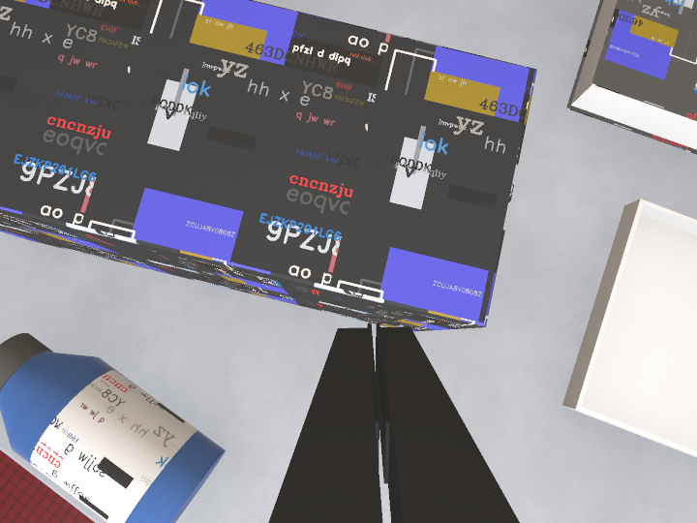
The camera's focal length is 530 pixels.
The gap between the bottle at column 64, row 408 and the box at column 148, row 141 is 4.1cm.
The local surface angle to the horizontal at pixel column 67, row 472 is 27 degrees.
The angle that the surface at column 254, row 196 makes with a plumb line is 90 degrees.
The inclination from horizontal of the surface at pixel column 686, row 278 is 0 degrees.
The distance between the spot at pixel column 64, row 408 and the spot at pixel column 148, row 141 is 13.1cm.
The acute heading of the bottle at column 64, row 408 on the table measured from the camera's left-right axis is 35 degrees.
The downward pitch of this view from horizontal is 82 degrees.
